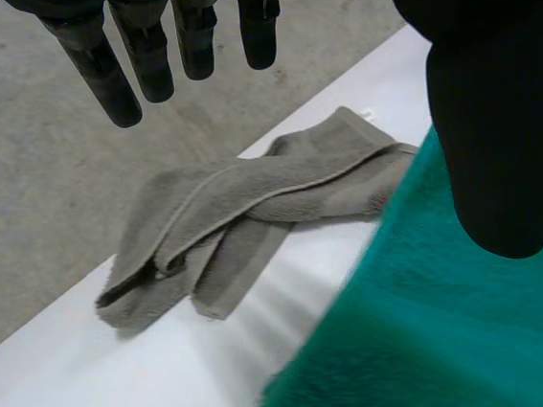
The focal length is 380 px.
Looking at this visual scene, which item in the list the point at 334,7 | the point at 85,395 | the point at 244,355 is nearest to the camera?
the point at 244,355

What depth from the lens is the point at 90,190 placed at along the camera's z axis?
56.3 cm

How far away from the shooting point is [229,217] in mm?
358

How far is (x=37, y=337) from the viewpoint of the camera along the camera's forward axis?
1.572 feet

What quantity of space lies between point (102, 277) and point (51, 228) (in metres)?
0.109

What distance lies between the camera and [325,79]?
0.727 metres

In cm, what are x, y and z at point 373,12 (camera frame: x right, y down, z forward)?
(20.2, -37.9, 75.1)

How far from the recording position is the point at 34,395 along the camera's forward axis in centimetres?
36.4

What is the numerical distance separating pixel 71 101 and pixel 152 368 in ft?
1.328

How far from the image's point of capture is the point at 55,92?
1.694 feet

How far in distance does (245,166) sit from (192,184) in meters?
0.066

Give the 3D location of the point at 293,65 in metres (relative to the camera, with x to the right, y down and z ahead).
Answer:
(0.040, -0.253, 0.693)

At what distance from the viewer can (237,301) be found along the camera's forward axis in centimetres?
31.0

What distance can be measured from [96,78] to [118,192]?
1.546ft

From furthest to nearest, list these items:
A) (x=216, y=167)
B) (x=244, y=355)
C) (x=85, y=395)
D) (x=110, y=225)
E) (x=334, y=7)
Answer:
(x=334, y=7) > (x=110, y=225) > (x=216, y=167) > (x=85, y=395) > (x=244, y=355)

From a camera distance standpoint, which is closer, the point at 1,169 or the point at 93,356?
the point at 93,356

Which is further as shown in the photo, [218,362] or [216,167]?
[216,167]

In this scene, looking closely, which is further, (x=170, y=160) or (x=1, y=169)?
(x=170, y=160)

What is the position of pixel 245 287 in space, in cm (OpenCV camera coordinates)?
(-2.2, 7.2, 31.8)

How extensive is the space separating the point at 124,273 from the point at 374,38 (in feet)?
2.195

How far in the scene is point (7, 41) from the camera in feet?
1.573

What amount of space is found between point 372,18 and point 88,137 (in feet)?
1.897

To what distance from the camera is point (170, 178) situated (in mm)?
438
